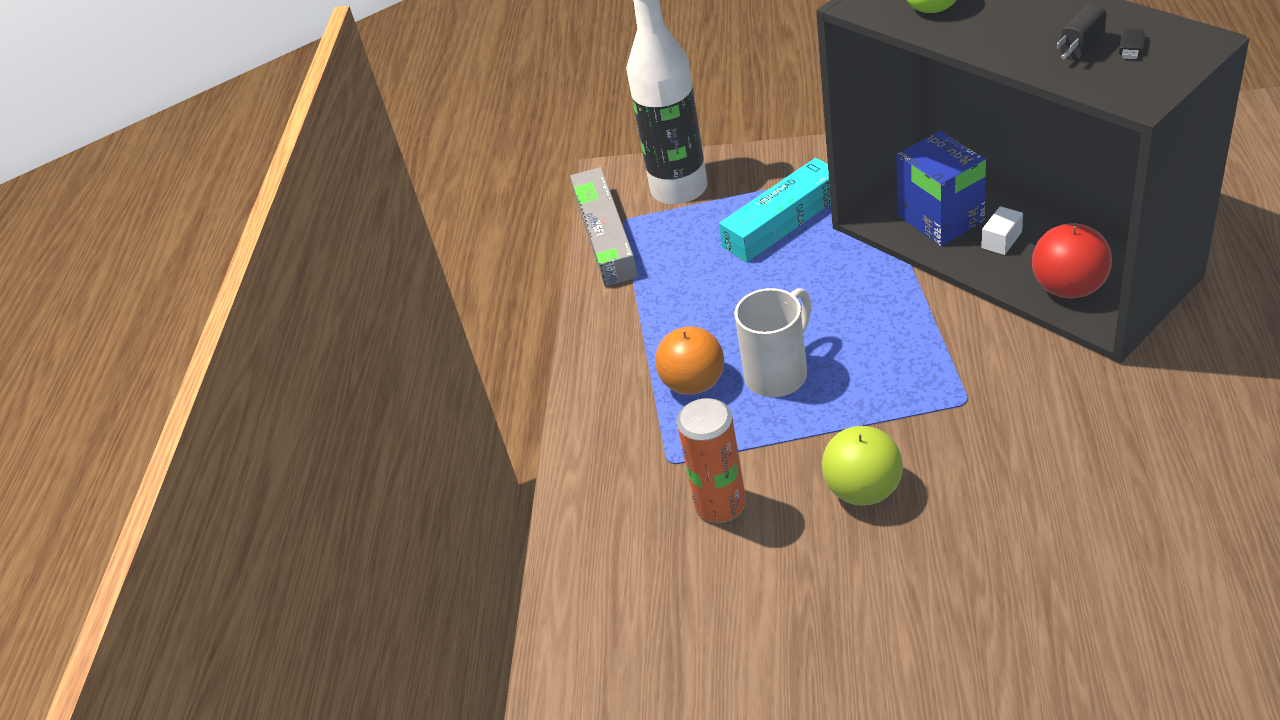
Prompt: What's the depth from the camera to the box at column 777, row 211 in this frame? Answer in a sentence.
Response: Relative to the camera, the box at column 777, row 211 sits at a depth of 1.58 m.

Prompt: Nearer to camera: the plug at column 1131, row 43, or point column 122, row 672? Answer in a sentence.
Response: Comparing the plug at column 1131, row 43 and point column 122, row 672, the smaller distance from the camera belongs to point column 122, row 672.

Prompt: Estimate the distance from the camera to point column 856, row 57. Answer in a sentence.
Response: The camera sees point column 856, row 57 at a depth of 1.47 m.

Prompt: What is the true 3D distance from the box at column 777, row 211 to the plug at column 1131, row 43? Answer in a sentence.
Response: In the real scene, the box at column 777, row 211 and the plug at column 1131, row 43 are separated by 0.47 m, point to point.

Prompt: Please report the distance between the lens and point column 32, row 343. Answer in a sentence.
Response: Seen from the camera, point column 32, row 343 lies at a depth of 2.84 m.

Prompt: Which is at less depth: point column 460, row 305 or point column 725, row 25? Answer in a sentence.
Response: Between point column 725, row 25 and point column 460, row 305, the nearer to the camera turns out to be point column 460, row 305.

